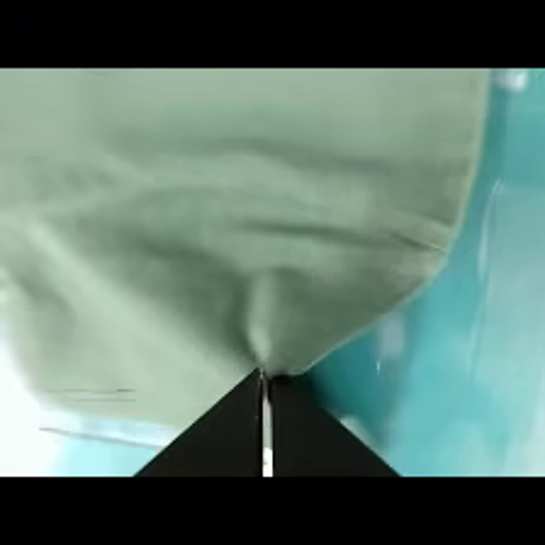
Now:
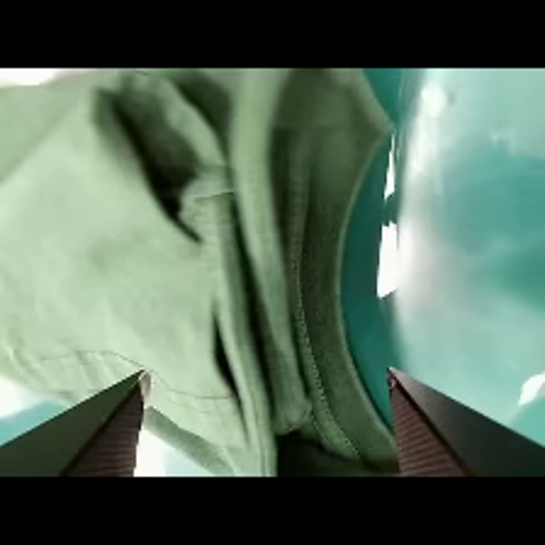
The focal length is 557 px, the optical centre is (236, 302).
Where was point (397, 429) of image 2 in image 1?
on the gripper
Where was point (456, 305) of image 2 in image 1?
out of view
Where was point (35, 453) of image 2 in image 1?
on the gripper
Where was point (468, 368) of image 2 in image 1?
out of view
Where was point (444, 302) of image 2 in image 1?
out of view
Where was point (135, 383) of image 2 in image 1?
on the gripper
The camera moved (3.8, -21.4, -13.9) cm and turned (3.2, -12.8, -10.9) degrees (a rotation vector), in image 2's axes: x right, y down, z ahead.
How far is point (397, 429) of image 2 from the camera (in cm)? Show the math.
Match in image 1: it moves with the camera, so can't triangulate
Depth: about 15.6 cm
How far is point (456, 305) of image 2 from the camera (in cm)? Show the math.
Match in image 1: out of view, so can't triangulate
Depth: about 21.2 cm
